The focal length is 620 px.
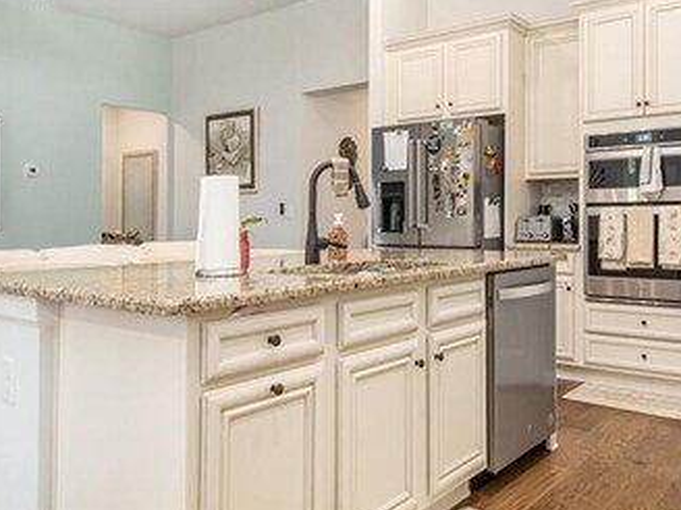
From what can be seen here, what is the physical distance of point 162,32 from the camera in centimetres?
719

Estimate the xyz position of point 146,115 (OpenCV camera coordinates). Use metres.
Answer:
(-2.47, -1.82, 8.18)

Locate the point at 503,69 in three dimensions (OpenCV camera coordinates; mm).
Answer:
(1159, -1314, 4284)

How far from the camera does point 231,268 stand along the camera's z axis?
6.07 feet

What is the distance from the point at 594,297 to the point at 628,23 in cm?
173

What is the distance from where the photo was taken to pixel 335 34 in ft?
19.3

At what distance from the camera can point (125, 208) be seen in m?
8.75

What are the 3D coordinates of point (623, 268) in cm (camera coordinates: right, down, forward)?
(176, 8, 374)

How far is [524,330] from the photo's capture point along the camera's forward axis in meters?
2.60

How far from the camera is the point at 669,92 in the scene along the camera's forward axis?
139 inches

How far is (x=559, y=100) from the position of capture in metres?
4.28

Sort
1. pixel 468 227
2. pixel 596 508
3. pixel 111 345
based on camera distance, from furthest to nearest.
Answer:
pixel 468 227, pixel 596 508, pixel 111 345

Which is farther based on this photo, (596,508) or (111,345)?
(596,508)

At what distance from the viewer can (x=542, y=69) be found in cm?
434

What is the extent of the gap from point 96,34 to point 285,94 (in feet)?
7.24

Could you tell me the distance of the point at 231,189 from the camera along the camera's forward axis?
1.81m

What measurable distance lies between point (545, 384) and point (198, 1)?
5.12 m

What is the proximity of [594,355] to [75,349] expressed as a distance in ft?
10.7

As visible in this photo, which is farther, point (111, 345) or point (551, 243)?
point (551, 243)

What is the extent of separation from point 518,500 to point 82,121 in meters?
5.93

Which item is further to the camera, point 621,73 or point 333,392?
point 621,73

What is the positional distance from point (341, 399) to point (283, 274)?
0.44 meters

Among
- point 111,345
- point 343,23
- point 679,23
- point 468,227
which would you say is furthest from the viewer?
point 343,23
